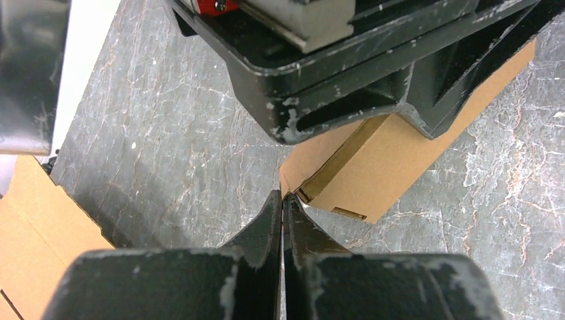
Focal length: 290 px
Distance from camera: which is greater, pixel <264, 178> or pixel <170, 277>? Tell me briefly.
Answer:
Pixel <264, 178>, by depth.
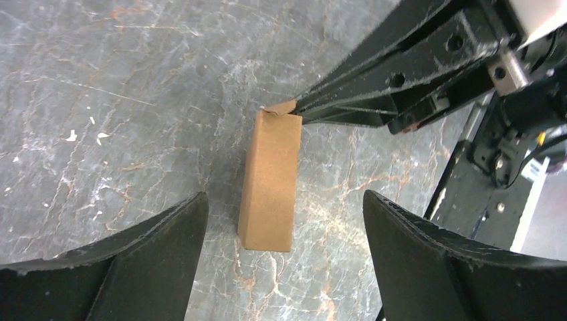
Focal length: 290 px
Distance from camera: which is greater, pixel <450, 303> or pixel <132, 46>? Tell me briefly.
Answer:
Pixel <132, 46>, by depth.
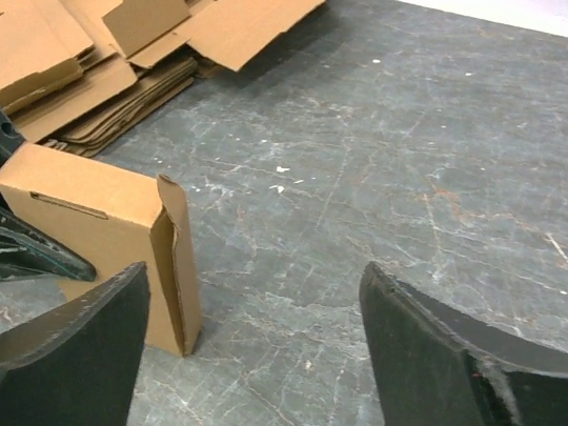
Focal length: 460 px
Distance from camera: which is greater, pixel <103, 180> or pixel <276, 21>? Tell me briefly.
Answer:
Pixel <276, 21>, by depth.
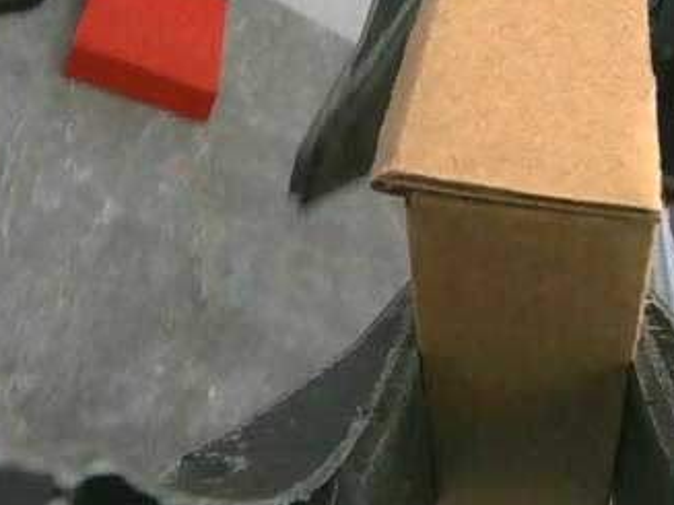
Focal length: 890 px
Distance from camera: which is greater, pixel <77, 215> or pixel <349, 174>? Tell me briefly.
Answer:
Pixel <77, 215>, by depth.
